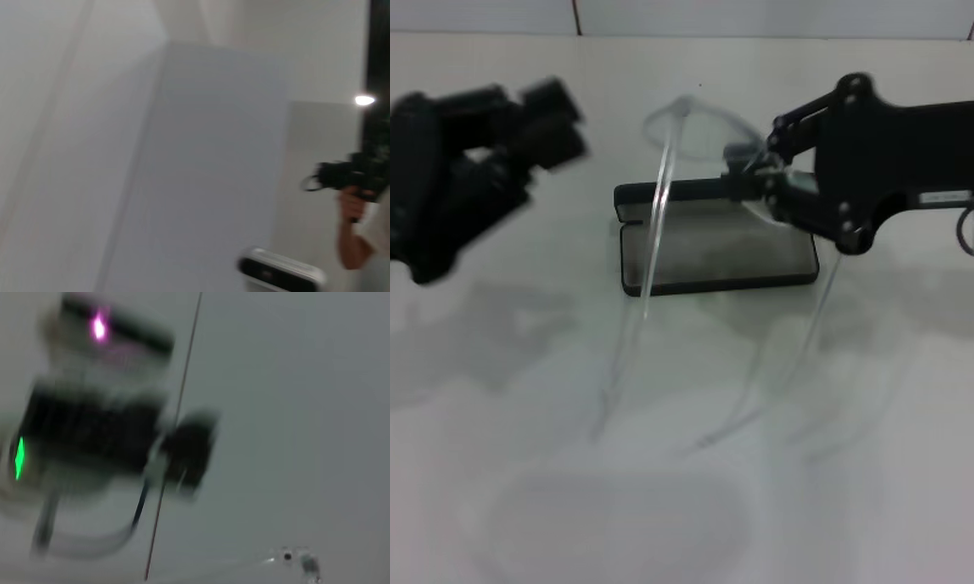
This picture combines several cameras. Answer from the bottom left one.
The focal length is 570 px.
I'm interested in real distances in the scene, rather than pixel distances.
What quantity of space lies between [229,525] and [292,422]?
137 millimetres

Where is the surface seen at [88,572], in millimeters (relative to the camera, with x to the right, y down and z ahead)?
(-123, 155, 655)

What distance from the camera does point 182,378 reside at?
594 millimetres

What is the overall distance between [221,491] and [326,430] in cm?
13.4

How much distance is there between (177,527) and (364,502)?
0.22m

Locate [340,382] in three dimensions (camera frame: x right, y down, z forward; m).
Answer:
(0.155, -0.058, 0.618)

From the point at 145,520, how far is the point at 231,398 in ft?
0.55

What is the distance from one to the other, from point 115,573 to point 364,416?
1.083ft

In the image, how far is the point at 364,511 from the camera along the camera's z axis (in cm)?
66.1

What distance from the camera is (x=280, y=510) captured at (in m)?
0.65

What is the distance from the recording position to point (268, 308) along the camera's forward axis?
1.938ft

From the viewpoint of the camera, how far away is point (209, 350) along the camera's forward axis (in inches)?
23.30

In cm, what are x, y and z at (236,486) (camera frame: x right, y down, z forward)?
(4.6, 5.5, 63.8)

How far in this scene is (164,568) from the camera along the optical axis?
657 mm

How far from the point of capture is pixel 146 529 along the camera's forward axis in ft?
2.10

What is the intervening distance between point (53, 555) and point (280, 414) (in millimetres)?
300

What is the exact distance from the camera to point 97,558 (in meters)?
0.65

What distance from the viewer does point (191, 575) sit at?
66.2 cm
